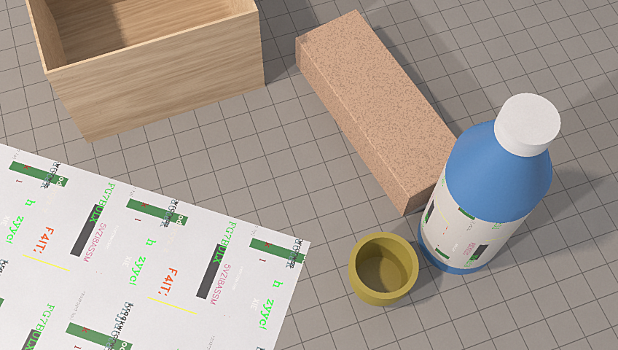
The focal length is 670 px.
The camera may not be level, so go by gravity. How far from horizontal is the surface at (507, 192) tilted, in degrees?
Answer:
65
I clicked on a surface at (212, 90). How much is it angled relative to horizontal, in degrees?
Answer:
90
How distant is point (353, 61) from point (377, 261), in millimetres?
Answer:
154
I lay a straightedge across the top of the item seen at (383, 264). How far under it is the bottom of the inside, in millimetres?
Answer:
33
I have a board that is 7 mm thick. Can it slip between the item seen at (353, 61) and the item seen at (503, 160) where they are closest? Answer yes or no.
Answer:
No.
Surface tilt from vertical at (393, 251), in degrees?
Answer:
7
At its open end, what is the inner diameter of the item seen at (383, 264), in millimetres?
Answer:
39
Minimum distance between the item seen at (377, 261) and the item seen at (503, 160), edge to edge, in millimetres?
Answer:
15
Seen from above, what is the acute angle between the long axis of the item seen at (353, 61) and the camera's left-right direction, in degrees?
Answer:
59
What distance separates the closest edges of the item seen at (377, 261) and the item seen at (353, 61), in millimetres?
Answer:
29
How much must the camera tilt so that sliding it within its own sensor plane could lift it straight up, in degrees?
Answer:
65
